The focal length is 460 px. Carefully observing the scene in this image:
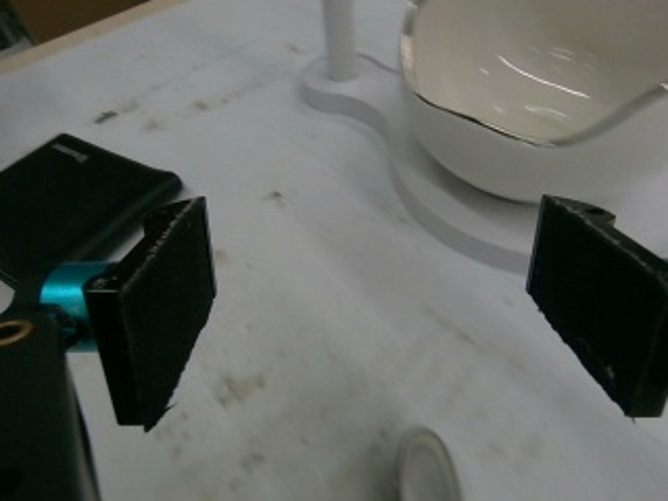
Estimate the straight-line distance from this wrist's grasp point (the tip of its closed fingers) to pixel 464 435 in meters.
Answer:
0.096

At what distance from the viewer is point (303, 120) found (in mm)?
311

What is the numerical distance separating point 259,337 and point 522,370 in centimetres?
11.3

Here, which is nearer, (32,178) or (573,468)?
(573,468)

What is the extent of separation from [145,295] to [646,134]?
17.3cm

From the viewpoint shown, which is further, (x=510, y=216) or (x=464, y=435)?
(x=510, y=216)

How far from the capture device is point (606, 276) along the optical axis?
0.085m

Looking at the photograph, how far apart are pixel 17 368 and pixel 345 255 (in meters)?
0.179

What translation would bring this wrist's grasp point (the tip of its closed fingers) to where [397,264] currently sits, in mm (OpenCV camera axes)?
(22, 0, 113)

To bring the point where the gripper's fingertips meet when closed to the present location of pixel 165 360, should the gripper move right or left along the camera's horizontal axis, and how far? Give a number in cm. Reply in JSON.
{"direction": "left", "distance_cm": 4.1}

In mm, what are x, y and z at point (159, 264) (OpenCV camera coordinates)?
(-32, 3, 84)

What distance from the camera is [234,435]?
0.587ft

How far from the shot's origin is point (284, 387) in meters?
0.190

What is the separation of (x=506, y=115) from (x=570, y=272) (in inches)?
6.59

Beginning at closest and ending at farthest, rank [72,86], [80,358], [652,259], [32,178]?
[652,259], [80,358], [32,178], [72,86]

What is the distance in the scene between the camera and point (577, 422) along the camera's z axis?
0.170 m

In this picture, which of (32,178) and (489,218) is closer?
(489,218)

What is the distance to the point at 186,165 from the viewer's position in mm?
290

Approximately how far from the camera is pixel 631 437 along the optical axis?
0.165 m

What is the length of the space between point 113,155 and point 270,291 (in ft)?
0.477

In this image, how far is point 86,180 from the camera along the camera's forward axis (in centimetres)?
26.8

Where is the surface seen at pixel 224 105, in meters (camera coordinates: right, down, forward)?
(-0.080, -0.107, 0.333)

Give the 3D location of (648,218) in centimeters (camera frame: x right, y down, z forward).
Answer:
(15.0, -1.5, 21.4)

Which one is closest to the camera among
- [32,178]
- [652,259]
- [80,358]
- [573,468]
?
[652,259]

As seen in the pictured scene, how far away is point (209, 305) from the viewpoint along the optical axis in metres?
0.112

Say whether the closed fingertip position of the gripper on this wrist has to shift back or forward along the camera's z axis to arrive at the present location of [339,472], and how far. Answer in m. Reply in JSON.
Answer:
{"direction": "forward", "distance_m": 0.054}

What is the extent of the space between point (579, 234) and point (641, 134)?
97 millimetres
